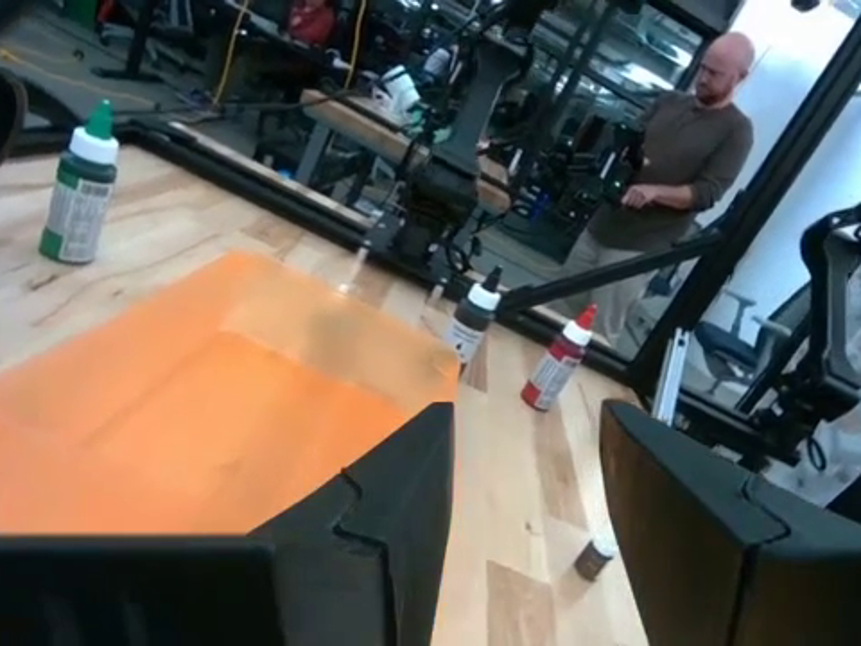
Query: What advance is still needed to bring the fingertips level with the green bottle located at (86,169)? (in centimeters) Roughly is fine.
Result: 33
Query: Is the green bottle located at (86,169) higher or lower than the gripper's aim point in the wrist camera, and by what distance? (in centimeters) Roughly is fine.
Result: 2 up
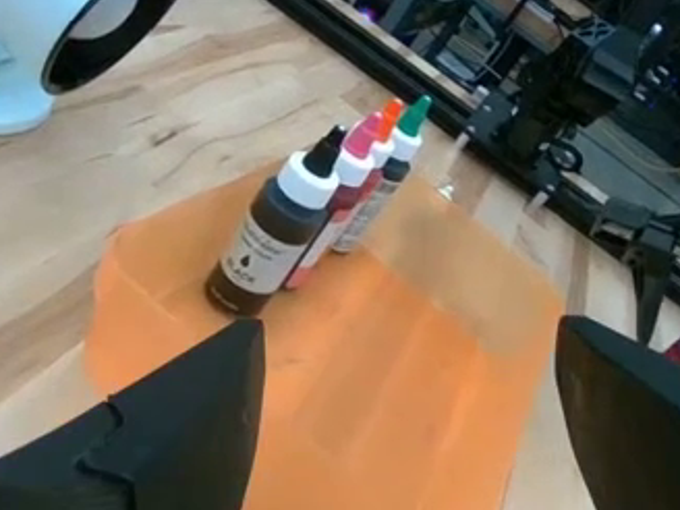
Query: What advance is still needed to bring the fingertips level with the dark food coloring bottle located at (289,210)? (in centimeters) Roughly is fine.
Result: 22
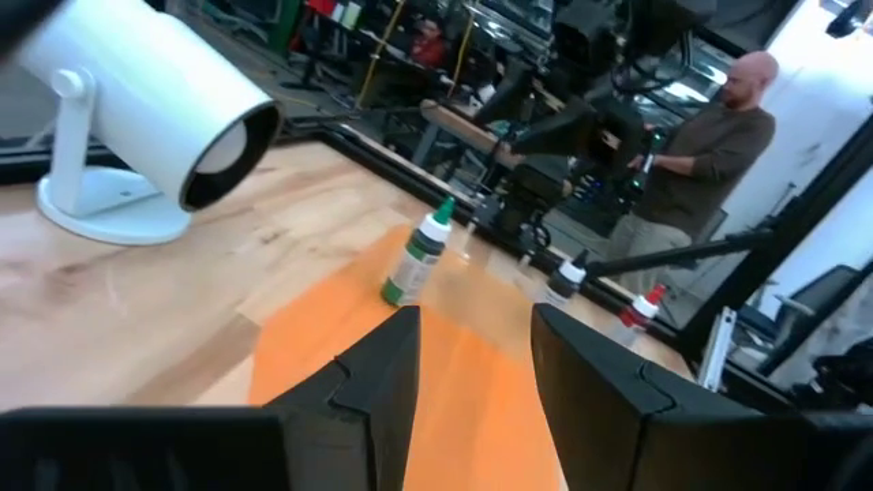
Query: What advance is still needed to bring the fingertips level with the green-tipped bottle located at (426,246)? (in centimeters) Roughly is fine.
Result: 30
